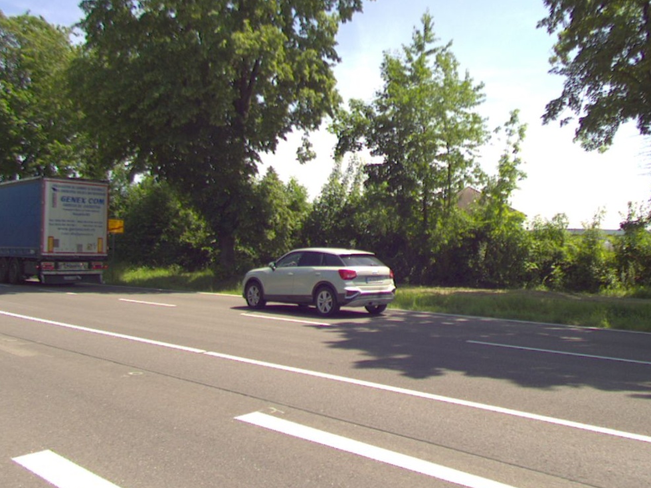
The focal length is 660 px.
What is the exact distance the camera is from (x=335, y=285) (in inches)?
562

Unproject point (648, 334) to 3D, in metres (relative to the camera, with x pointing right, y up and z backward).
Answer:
(5.90, -1.61, -11.71)

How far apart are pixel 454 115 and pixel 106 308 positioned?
1595 centimetres

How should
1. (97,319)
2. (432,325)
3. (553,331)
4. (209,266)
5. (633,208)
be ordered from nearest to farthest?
(553,331) < (432,325) < (97,319) < (633,208) < (209,266)

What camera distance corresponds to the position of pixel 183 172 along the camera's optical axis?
27.5 m

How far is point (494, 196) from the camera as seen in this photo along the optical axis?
2543 centimetres

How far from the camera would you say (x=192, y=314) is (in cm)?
1557

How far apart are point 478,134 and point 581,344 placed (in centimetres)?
1468

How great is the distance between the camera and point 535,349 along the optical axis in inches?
377

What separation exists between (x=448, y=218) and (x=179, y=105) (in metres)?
10.7

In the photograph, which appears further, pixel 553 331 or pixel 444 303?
pixel 444 303

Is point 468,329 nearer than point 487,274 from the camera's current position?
Yes

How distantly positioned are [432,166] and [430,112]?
2.88 meters

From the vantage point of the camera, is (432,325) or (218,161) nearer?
(432,325)

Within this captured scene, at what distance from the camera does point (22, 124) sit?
1863 inches

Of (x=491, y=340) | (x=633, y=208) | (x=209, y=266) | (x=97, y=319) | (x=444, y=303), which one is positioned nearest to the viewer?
(x=491, y=340)

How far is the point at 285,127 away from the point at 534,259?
11.0 meters

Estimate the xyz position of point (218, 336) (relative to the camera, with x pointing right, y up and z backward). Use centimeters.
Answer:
(-177, -150, -1127)

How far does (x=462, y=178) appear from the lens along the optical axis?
2612 cm

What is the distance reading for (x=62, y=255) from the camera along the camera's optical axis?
978 inches

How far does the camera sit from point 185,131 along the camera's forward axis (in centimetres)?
2637

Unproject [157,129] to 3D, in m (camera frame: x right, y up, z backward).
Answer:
(-6.73, 4.52, -27.20)

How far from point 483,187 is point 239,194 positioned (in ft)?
32.4
